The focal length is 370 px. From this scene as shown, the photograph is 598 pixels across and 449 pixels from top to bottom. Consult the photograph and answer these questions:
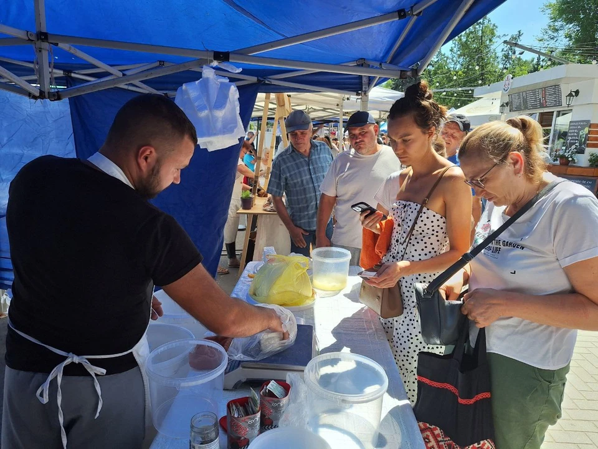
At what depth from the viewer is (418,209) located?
1.70 m

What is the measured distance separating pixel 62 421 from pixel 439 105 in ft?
6.43

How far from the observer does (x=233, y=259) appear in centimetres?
539

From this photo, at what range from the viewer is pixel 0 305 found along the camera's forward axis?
133 inches

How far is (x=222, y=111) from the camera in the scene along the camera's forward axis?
2352mm

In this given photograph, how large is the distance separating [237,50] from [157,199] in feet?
6.14

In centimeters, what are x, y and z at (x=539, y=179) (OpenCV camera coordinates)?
(82, -15, 125)

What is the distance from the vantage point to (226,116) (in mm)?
2391

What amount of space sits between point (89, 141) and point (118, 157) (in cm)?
263

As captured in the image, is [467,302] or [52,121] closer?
[467,302]

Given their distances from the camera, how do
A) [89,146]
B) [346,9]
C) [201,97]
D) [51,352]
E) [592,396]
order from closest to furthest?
1. [51,352]
2. [346,9]
3. [201,97]
4. [592,396]
5. [89,146]

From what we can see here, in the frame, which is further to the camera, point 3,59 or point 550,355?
point 3,59

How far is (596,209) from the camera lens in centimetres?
109

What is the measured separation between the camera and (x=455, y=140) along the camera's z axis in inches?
148

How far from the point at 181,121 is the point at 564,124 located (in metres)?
14.5

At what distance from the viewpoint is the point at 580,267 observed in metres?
1.08

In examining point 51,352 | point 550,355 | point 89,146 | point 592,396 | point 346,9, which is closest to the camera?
point 51,352

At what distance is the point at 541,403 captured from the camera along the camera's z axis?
4.05 ft

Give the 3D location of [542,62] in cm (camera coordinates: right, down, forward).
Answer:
(1761, -1172, 2650)

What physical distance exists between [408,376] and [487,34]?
38.7 metres

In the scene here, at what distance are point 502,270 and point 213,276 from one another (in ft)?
11.0

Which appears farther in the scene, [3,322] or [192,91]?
[3,322]

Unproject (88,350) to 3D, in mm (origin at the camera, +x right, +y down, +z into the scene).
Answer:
(-565, 337, 986)
